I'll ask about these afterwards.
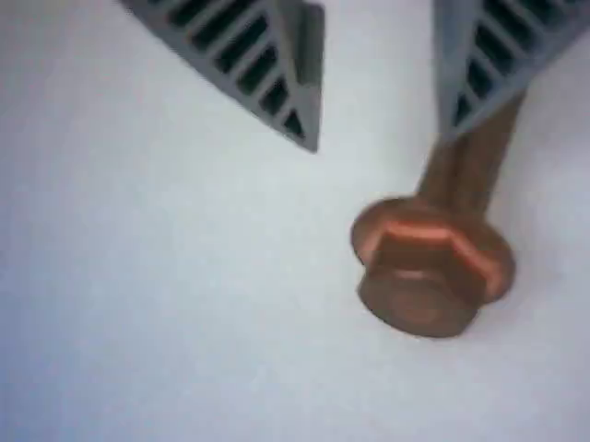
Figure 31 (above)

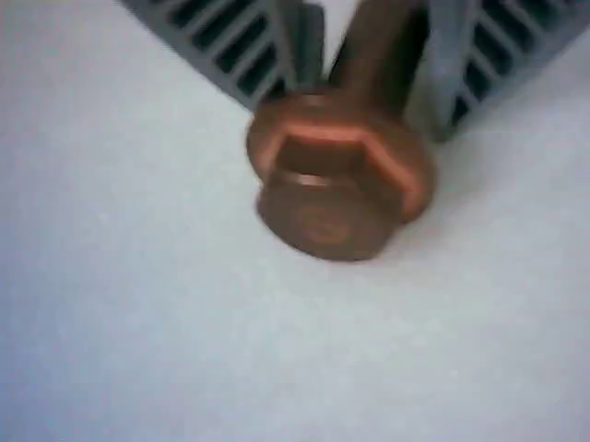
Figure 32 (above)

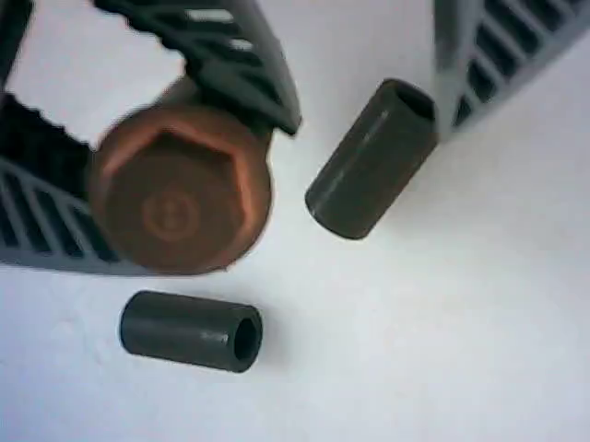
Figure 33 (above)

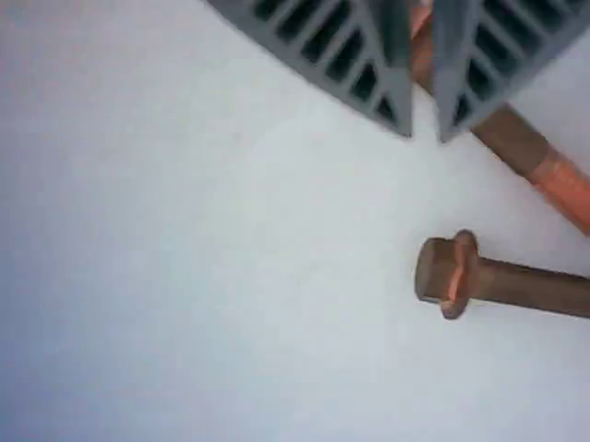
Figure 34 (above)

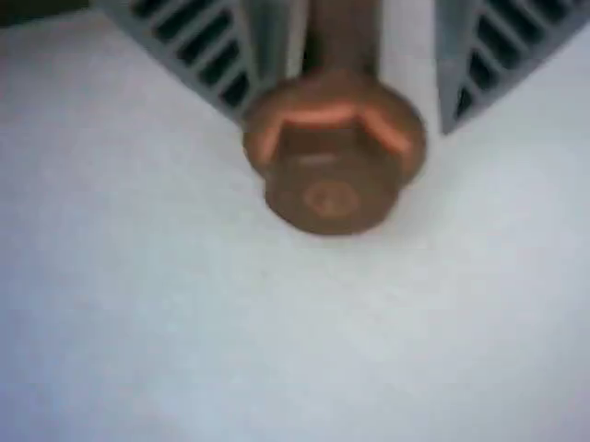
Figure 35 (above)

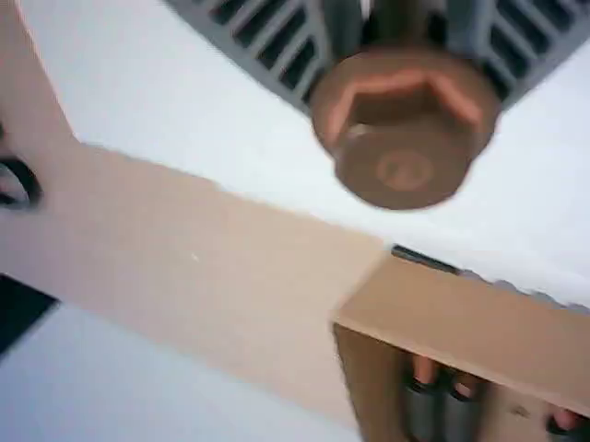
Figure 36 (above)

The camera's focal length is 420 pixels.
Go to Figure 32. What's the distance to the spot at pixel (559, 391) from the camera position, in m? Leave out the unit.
0.173
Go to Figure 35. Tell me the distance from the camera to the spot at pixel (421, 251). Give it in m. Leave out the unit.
0.126
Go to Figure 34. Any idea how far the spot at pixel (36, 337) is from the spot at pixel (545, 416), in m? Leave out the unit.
0.222
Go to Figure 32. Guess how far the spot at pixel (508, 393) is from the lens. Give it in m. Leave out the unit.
0.173
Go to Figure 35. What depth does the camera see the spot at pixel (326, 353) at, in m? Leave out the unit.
0.144
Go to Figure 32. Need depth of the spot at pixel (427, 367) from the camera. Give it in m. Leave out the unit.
0.189
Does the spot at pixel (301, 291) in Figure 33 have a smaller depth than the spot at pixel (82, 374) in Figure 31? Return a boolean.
false
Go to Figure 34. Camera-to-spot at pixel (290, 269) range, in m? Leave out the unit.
0.195
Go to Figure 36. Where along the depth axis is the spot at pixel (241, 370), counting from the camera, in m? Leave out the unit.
0.264
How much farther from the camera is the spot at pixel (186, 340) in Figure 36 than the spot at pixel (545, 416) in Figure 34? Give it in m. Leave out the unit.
0.077
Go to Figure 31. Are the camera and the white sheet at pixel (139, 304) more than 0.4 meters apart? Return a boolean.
false
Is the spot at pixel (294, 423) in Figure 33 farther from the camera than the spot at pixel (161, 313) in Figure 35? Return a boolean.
true
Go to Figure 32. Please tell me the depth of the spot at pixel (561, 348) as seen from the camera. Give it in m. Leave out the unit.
0.171
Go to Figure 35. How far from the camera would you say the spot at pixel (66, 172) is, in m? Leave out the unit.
0.120
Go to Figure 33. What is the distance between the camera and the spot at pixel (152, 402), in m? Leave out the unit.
0.178
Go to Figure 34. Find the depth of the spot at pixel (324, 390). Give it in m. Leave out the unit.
0.180
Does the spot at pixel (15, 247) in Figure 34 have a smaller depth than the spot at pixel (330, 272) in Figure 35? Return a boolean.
false
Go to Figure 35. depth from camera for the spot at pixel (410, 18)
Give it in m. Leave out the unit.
0.100
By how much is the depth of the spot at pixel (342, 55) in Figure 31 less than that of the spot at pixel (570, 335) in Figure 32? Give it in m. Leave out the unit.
0.038
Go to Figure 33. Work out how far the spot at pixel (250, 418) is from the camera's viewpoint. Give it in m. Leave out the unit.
0.191
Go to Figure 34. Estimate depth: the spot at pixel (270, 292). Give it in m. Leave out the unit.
0.192
